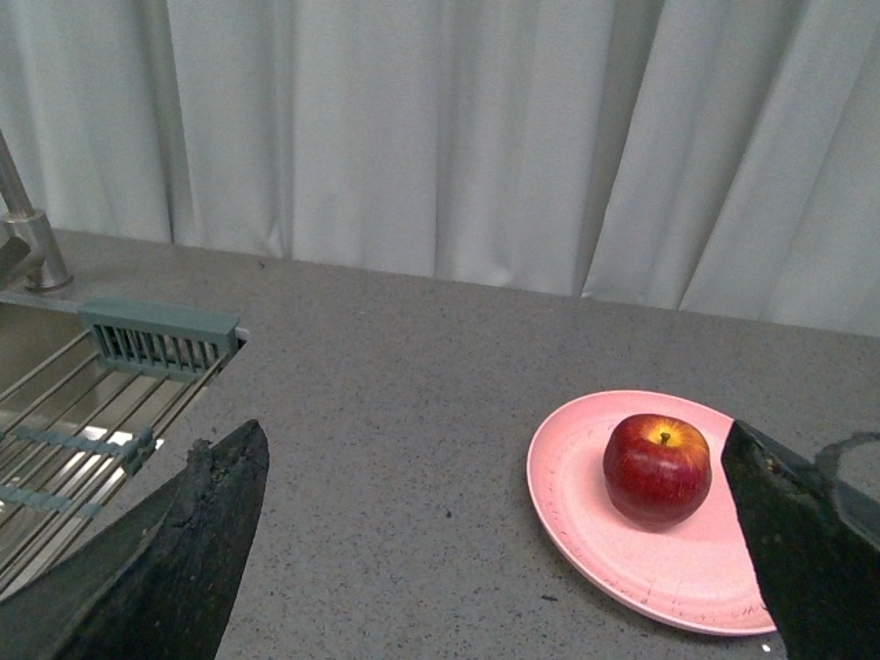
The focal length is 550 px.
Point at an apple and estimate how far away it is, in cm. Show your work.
Location: (655, 461)
Edge pixels: (657, 414), (657, 527)
Span in the image = 527 - 414 = 113 px
Physical span: about 8.3 cm
Depth = focal length * physical span / span in the image = 550 * 8.3 / 113 = 40.4 cm
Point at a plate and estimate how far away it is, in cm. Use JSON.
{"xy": [685, 576], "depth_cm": 39.0}
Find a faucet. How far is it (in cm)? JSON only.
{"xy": [32, 255], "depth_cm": 66.8}
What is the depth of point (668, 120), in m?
0.58
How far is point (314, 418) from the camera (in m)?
0.52
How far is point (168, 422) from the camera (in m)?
0.57
